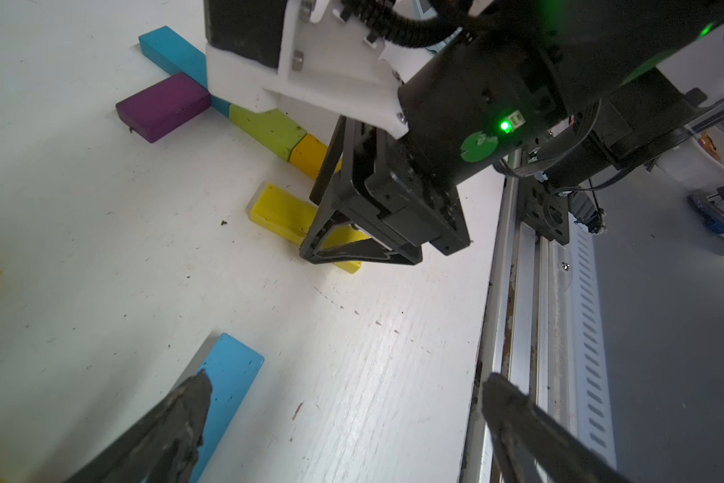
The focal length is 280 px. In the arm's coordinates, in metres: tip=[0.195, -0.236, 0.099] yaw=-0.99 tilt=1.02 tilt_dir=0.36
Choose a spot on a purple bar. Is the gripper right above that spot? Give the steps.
Purple bar: pixel (162, 106)
Going straight down, the gripper lands at: (294, 392)
Offset right in the image ~ -0.119 m
Offset up in the image ~ 0.175 m
Image right, in the arm's axes = (cos(yaw), sin(yaw)) = (cos(-0.99), sin(-0.99)) = (0.549, -0.836)
Image up, in the arm's axes = (-sin(yaw), cos(yaw)) = (0.836, 0.549)
Move = offset right * image right + offset up * image up = -0.119 * (0.549, -0.836) + 0.175 * (0.836, 0.549) = (0.081, 0.196) m
New position = tip + move = (0.195, -0.236) + (0.081, 0.196) = (0.276, -0.040) m
Distance to move = sqrt(0.081**2 + 0.196**2) = 0.212 m
Lined up (within 0.02 m)? 0.212 >= 0.02, so no
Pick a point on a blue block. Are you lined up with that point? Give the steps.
Blue block: pixel (231, 372)
Going straight down, the gripper lands at: (294, 392)
Offset right in the image ~ -0.039 m
Offset up in the image ~ 0.009 m
Image right, in the arm's axes = (cos(yaw), sin(yaw)) = (cos(-0.99), sin(-0.99)) = (0.549, -0.836)
Image up, in the arm's axes = (-sin(yaw), cos(yaw)) = (0.836, 0.549)
Move = offset right * image right + offset up * image up = -0.039 * (0.549, -0.836) + 0.009 * (0.836, 0.549) = (-0.014, 0.038) m
New position = tip + move = (0.195, -0.236) + (-0.014, 0.038) = (0.181, -0.198) m
Distance to move = sqrt((-0.014)**2 + 0.038**2) = 0.040 m
Lined up (within 0.02 m)? 0.040 >= 0.02, so no
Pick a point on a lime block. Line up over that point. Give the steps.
Lime block: pixel (269, 131)
Going straight down, the gripper lands at: (294, 392)
Offset right in the image ~ -0.041 m
Offset up in the image ~ 0.180 m
Image right, in the arm's axes = (cos(yaw), sin(yaw)) = (cos(-0.99), sin(-0.99)) = (0.549, -0.836)
Image up, in the arm's axes = (-sin(yaw), cos(yaw)) = (0.836, 0.549)
Move = offset right * image right + offset up * image up = -0.041 * (0.549, -0.836) + 0.180 * (0.836, 0.549) = (0.128, 0.133) m
New position = tip + move = (0.195, -0.236) + (0.128, 0.133) = (0.323, -0.103) m
Distance to move = sqrt(0.128**2 + 0.133**2) = 0.185 m
Already lined up (within 0.02 m)? 0.185 >= 0.02, so no
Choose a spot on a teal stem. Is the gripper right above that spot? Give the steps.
Teal stem: pixel (171, 52)
Going straight down, the gripper lands at: (294, 392)
Offset right in the image ~ -0.128 m
Offset up in the image ~ 0.233 m
Image right, in the arm's axes = (cos(yaw), sin(yaw)) = (cos(-0.99), sin(-0.99)) = (0.549, -0.836)
Image up, in the arm's axes = (-sin(yaw), cos(yaw)) = (0.836, 0.549)
Move = offset right * image right + offset up * image up = -0.128 * (0.549, -0.836) + 0.233 * (0.836, 0.549) = (0.125, 0.235) m
New position = tip + move = (0.195, -0.236) + (0.125, 0.235) = (0.320, -0.001) m
Distance to move = sqrt(0.125**2 + 0.235**2) = 0.266 m
Lined up (within 0.02 m)? 0.266 >= 0.02, so no
